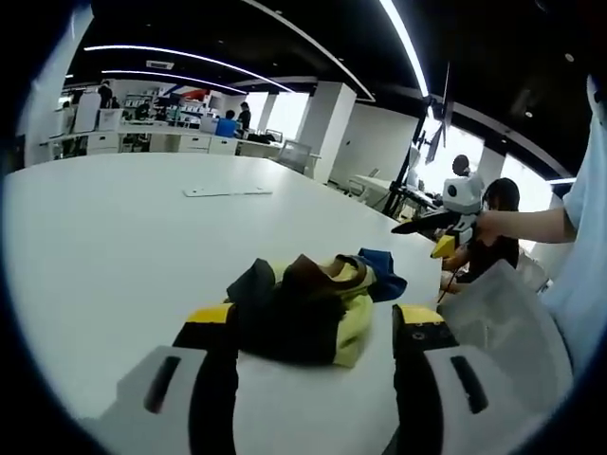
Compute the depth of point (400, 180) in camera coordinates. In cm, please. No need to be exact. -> It's about 105 centimetres away.
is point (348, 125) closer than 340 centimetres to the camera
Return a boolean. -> False
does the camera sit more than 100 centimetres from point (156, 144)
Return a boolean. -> True
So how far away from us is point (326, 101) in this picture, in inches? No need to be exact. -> Somewhere near 156 inches.
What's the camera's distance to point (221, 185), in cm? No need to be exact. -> 56 centimetres or so.
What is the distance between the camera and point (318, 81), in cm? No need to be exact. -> It's 398 centimetres away.
